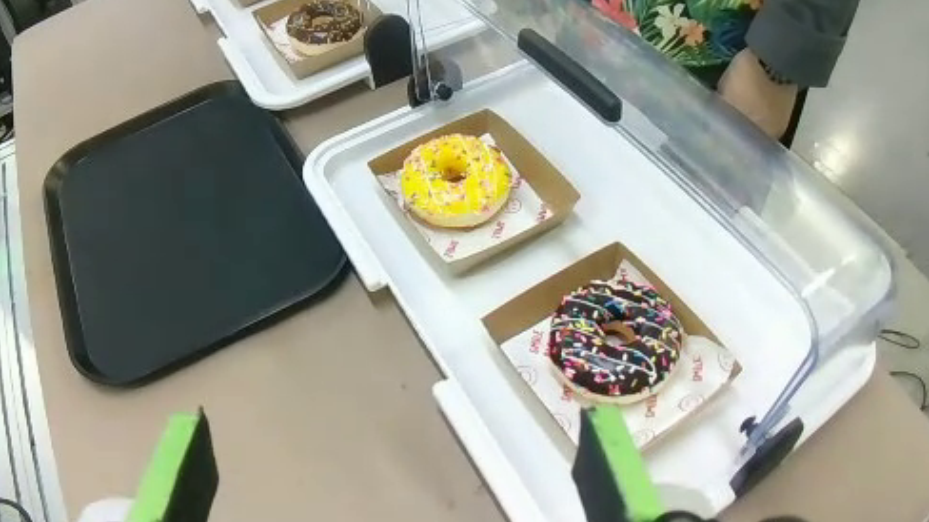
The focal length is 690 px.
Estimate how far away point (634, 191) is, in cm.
56.5
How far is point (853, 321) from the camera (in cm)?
27.4
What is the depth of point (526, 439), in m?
0.435
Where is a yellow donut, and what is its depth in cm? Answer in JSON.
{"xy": [452, 180], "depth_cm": 58.1}
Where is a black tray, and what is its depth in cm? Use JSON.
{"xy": [187, 227], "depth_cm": 63.6}
